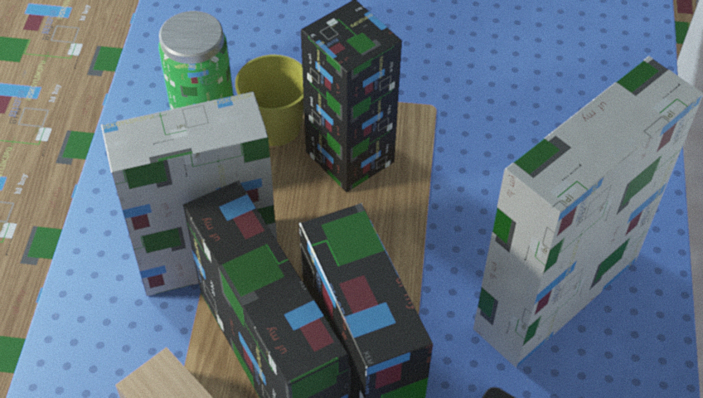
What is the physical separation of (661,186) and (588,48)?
36.0 centimetres

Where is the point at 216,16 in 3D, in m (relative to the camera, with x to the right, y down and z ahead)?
(-0.175, -0.238, 1.425)

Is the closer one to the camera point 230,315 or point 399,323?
point 399,323

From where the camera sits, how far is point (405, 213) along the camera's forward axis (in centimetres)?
124.3

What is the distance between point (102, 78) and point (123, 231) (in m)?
1.250

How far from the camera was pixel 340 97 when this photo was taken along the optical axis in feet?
3.726

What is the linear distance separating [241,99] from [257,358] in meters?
0.246

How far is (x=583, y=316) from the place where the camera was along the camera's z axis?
1168 mm

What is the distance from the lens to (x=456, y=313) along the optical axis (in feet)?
3.833

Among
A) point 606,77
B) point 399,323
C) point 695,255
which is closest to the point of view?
point 399,323

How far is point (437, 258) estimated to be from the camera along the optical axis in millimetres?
1209

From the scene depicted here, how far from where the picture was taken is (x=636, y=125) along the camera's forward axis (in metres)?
0.959

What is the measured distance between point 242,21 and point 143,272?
421mm

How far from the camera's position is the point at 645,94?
981 mm

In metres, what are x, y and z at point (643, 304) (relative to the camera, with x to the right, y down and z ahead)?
(0.314, 0.113, 1.176)

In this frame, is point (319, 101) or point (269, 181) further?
point (319, 101)

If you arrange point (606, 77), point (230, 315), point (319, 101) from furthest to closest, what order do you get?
point (606, 77) > point (319, 101) > point (230, 315)

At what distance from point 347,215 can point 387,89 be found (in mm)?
219

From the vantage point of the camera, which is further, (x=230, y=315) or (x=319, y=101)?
(x=319, y=101)

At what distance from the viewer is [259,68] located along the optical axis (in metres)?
1.282

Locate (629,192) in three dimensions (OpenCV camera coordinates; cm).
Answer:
(25.8, -0.6, 101.6)

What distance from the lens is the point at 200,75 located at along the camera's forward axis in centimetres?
123.1

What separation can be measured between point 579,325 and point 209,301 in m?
0.392
